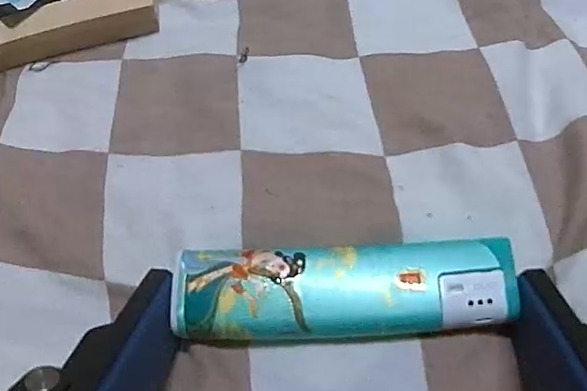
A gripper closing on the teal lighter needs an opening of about 21 mm.
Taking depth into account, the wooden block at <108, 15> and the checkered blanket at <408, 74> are 102 mm apart.
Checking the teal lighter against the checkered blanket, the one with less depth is the teal lighter.
